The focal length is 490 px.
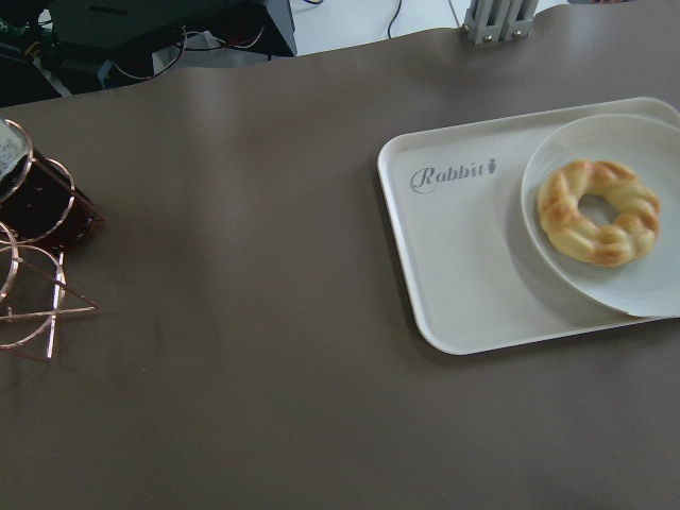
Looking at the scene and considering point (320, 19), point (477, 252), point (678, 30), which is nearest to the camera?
point (477, 252)

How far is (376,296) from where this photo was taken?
1.462 feet

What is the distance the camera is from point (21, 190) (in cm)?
39.9

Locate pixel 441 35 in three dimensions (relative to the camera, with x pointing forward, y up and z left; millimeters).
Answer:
(557, 251, -114)

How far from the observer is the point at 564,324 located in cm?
42.6

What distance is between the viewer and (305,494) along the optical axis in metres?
0.381

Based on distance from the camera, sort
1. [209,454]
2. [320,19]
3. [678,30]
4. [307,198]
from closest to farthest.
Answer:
[209,454] < [307,198] < [678,30] < [320,19]

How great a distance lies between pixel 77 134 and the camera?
53.0cm

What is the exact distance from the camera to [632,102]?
0.536m

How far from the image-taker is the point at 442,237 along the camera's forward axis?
1.525ft

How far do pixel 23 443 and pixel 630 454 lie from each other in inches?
19.18

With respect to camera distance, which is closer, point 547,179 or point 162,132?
point 547,179

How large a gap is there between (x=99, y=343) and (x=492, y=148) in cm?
41.8

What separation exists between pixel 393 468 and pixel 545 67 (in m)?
0.458

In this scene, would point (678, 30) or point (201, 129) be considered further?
point (678, 30)

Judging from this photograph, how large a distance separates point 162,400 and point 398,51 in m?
0.445

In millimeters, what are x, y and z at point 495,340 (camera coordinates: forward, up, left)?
(424, -71, -133)

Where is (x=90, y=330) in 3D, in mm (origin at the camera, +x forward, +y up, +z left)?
(438, -65, 221)

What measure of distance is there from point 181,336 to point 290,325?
0.096 metres

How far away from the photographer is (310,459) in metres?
0.392

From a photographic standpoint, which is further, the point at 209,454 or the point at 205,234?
the point at 205,234

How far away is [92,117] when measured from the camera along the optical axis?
1.768 feet
